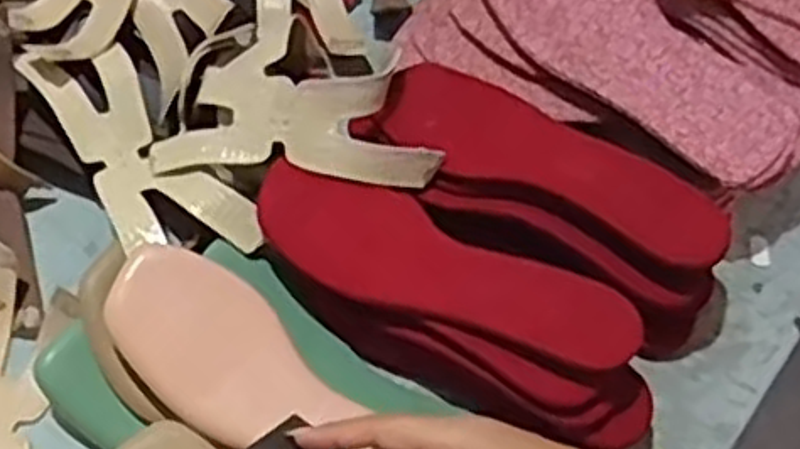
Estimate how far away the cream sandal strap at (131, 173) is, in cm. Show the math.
Opposite edges: (17, 60), (262, 242)
Actual span ≈ 20.0 cm
Apparent span = √((262 − 17)² + (242 − 60)²) = 305 px
Focal length ≈ 1010 px
Depth = focal length × actual span / apparent span = 1010 × 20.0 / 305 = 66.2 cm
